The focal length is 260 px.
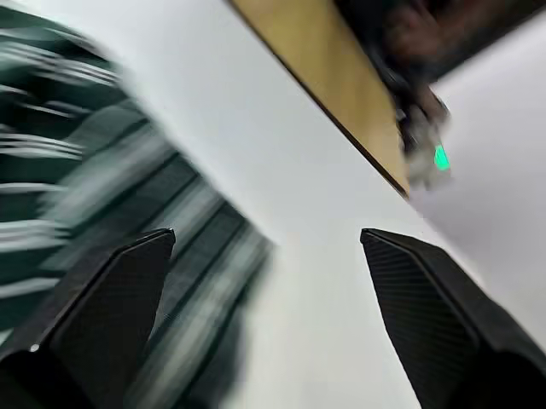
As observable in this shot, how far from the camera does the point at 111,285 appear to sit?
0.207ft

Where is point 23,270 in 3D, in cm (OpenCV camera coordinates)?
(-9.0, 1.8, 9.3)

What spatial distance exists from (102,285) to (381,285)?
0.081 m

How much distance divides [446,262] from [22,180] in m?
0.152

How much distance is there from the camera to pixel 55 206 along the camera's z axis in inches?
4.25

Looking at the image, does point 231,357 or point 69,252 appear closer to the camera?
point 69,252

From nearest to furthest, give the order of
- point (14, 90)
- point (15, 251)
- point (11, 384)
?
point (11, 384) → point (15, 251) → point (14, 90)

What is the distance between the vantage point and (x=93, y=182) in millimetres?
123

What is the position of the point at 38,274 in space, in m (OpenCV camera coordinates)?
(-0.086, 0.020, 0.096)

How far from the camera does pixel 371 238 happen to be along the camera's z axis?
9.2 centimetres

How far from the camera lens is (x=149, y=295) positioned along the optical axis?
84 mm

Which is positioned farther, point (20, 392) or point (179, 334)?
point (179, 334)

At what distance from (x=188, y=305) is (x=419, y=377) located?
4.08 inches

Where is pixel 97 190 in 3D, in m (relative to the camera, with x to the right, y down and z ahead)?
(-0.082, -0.014, 0.123)

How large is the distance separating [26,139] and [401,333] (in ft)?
0.535

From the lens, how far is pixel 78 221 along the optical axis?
11.2cm

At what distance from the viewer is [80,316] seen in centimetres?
5.5

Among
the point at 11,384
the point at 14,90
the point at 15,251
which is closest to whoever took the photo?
the point at 11,384

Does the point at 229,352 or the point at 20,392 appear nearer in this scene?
the point at 20,392

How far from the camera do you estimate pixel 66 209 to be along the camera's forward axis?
4.34 inches

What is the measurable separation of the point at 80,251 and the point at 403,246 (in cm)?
12.1

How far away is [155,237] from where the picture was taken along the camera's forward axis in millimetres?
86

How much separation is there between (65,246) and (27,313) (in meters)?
0.027
